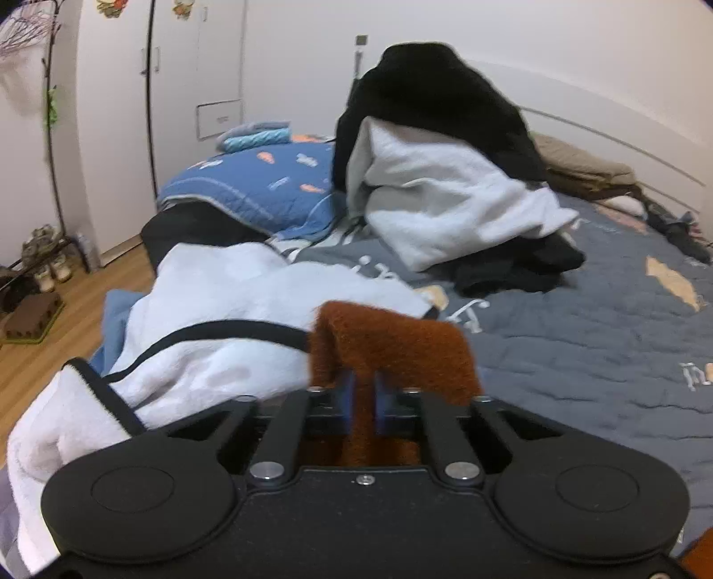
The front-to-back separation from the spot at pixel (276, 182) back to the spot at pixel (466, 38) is 0.56 m.
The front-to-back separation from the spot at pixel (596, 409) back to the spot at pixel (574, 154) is 0.78 m.
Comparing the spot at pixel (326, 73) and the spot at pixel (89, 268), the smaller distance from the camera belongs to the spot at pixel (89, 268).
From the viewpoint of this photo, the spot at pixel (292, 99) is 1.74 m away.
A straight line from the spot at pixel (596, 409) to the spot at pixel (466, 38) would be 1.67 m long.
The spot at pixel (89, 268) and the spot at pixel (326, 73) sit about 1.65 m from each other.
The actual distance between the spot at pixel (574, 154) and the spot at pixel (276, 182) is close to 1.15 m.
